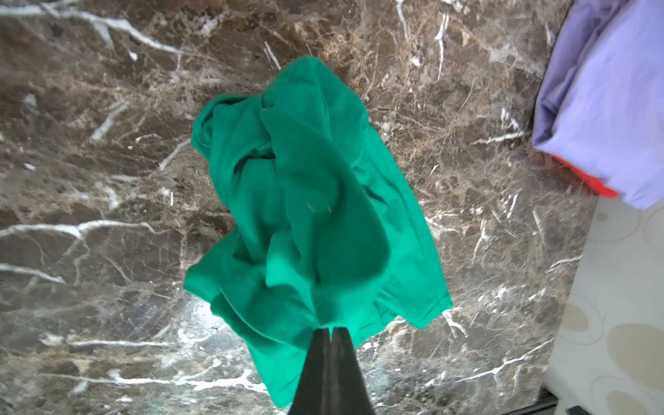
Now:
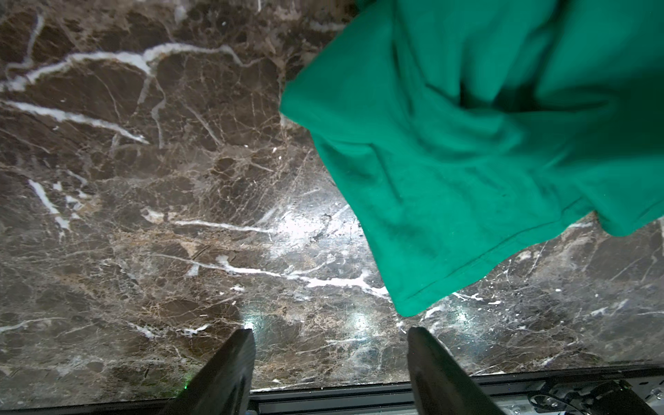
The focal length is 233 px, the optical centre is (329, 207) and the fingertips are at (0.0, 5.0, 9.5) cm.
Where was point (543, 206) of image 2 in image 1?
[367, 313]
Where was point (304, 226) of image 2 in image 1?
[194, 337]
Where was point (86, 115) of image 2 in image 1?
[11, 264]
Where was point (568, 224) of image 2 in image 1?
[387, 322]
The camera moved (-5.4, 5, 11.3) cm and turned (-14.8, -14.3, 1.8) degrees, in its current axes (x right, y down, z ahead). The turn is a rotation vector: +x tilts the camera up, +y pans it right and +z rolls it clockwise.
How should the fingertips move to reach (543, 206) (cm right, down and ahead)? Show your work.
In image 1: (367, 313)
Lens distortion: small
Without the rotation = (367, 313) rotated by (14.8, 14.3, -1.8) degrees = (428, 249)
Shift in x = 428 - 543 = -115 px
Pixels from centre = 428 - 329 = 99 px
Depth = (focal length * move right - pixels from centre * move ahead) / shift = (233 * (-5.4) - 99 * 11.3) / (-115) = (-1258.2 - 1118.7) / (-115) = -2376.9 / (-115) = 20.7 cm
Right of the camera = (x - centre x) * depth / focal length = (543 - 329) * 20.7 / 233 = 19.0 cm
Down from the camera = (y - centre y) * depth / focal length = (206 - 207) * 20.7 / 233 = -0.1 cm
Offset = (right, down, depth) - fingertips = (19.0, -0.1, 20.7) - (0.0, 5.0, 9.5) = (19.0, -5.1, 11.2) cm
Between the fingers? no
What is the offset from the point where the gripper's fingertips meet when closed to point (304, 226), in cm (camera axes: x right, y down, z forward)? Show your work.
In image 1: (194, 337)
Lens distortion: small, but non-square pixels can throw off triangulation
Depth ~ 20.2 cm
Right of the camera ~ -2.1 cm
Down from the camera ~ 1.5 cm
Offset = (right, down, depth) - fingertips = (-2.1, 1.5, 20.2) - (0.0, 5.0, 9.5) = (-2.1, -3.5, 10.7) cm
Between the fingers? no
